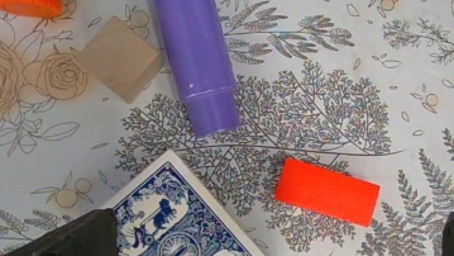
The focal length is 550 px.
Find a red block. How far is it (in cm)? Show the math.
Location: (325, 192)
Edges: (278, 177), (375, 206)
Span in pixels = √((375 − 278)² + (206 − 177)²) = 101 px
Physical span ≈ 5.5 cm
Distance = focal length × physical span / span in pixels = 550 × 5.5 / 101 = 30.0 cm
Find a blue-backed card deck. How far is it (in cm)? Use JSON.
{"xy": [187, 251], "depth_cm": 28.2}
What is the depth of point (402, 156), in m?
0.32
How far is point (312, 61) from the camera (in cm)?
31.5
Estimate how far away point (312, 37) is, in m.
0.32
